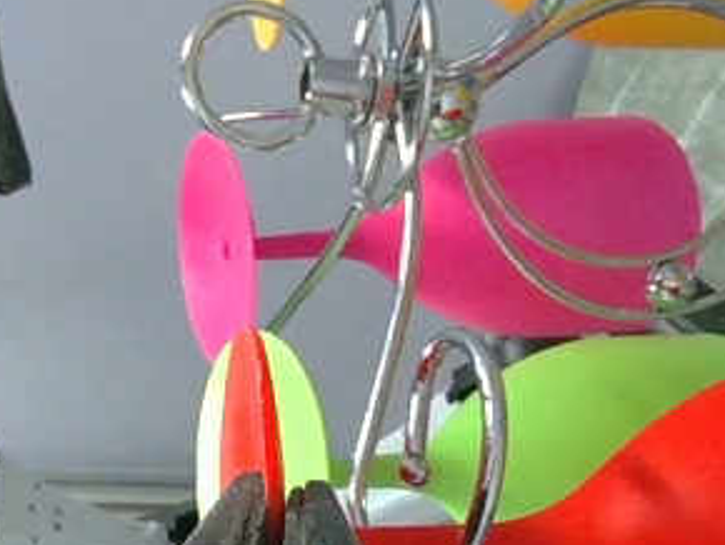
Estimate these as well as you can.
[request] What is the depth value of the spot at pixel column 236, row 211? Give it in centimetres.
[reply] 30.1
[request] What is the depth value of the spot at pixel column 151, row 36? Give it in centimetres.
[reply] 68.8
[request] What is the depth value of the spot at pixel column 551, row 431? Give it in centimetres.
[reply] 28.9
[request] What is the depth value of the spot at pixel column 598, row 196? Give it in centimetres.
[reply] 33.6
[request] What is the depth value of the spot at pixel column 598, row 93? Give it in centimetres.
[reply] 73.6
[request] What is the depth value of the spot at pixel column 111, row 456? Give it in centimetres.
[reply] 82.0
